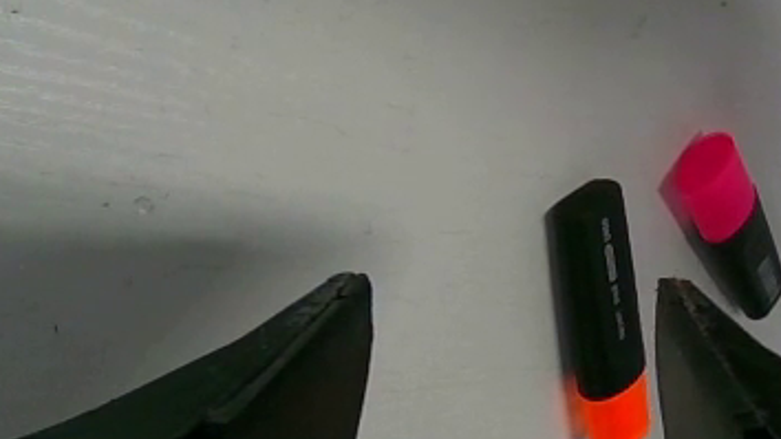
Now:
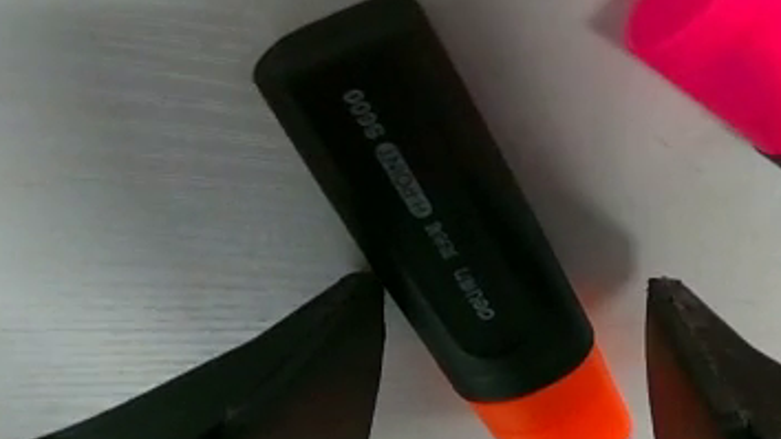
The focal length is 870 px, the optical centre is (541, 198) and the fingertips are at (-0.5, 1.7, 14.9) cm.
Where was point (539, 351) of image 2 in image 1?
[628, 363]
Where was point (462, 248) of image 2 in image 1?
[620, 298]
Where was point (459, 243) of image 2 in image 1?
[620, 296]
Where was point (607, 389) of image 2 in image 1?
[645, 393]
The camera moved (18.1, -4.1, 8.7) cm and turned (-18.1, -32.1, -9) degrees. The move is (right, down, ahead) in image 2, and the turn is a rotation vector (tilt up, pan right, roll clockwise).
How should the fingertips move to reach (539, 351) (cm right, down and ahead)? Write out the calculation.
Same point in image 1: (628, 363)
Lens distortion: small
Without the rotation = (628, 363) rotated by (18.1, 32.1, 9) degrees = (1199, 145)
Disparity in x = 1199 − 539 = 660 px
Pixels from centre = 1199 − 541 = 658 px
Depth = (focal length × move right − pixels from centre × move ahead) / disparity = (870 × 18.1 − 658 × 8.7) / 660 = (15747 − 5724.6) / 660 = 10022.4 / 660 = 15.2 cm
Right of the camera = (x − centre x) × depth / focal length = (539 − 541) × 15.2 / 870 = 0.0 cm
Down from the camera = (y − centre y) × depth / focal length = (351 − 198) × 15.2 / 870 = 2.7 cm
From the fingertips = (right, down, depth) − fingertips = (0.0, 2.7, 15.2) − (-0.5, 1.7, 14.9) = (0.5, 1.0, 0.3) cm
If I closed now, would that point be between the fingertips? yes
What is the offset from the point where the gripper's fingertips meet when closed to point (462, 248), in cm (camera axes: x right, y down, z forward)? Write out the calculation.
Same point in image 1: (620, 298)
Lens distortion: small
Without the rotation = (620, 298) rotated by (18.1, 32.1, 9) degrees = (1213, 64)
Disparity in x = 1213 − 462 = 751 px
Pixels from centre = 1213 − 541 = 672 px
Depth = (focal length × move right − pixels from centre × move ahead) / disparity = (870 × 18.1 − 672 × 8.7) / 751 = (15747 − 5846.4) / 751 = 9900.6 / 751 = 13.2 cm
Right of the camera = (x − centre x) × depth / focal length = (462 − 541) × 13.2 / 870 = -1.2 cm
Down from the camera = (y − centre y) × depth / focal length = (248 − 198) × 13.2 / 870 = 0.8 cm
From the fingertips = (right, down, depth) − fingertips = (-1.2, 0.8, 13.2) − (-0.5, 1.7, 14.9) = (-0.7, -0.9, -1.7) cm
If I closed now, would that point be between the fingertips? no
